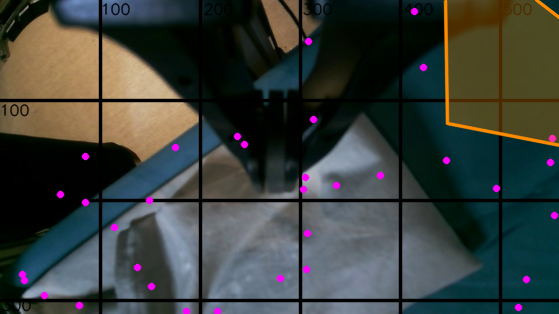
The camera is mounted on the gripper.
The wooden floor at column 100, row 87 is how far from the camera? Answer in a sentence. I'd say 1105 mm.
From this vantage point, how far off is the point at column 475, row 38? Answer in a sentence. That's 153 mm.
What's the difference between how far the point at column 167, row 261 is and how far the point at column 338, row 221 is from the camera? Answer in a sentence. The point at column 167, row 261 sits 23 mm further back.
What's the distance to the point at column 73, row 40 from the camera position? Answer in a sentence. It's about 1143 mm away.
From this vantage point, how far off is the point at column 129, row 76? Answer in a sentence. The point at column 129, row 76 sits about 1078 mm away.
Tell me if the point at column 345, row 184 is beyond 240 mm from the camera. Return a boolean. false
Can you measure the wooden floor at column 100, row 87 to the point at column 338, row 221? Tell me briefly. Close to 1343 mm.
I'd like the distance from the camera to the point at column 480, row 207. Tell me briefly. About 149 mm.
